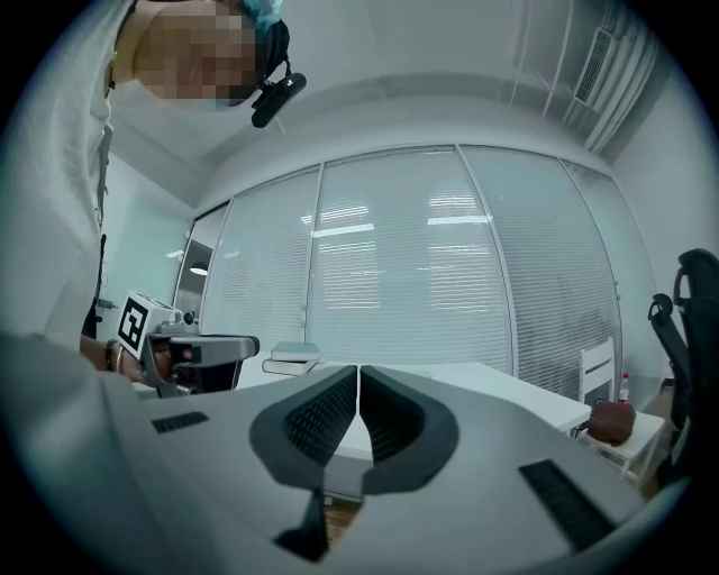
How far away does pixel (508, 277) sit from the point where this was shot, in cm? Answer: About 71.1 centimeters from the camera.
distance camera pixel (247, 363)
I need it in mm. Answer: Somewhere near 610 millimeters.
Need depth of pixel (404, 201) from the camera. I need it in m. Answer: Roughly 0.987 meters from the viewpoint.
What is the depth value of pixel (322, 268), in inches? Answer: The depth is 39.0 inches.
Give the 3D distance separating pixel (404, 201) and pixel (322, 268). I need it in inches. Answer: ~25.9 inches
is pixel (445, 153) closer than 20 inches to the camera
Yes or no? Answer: no
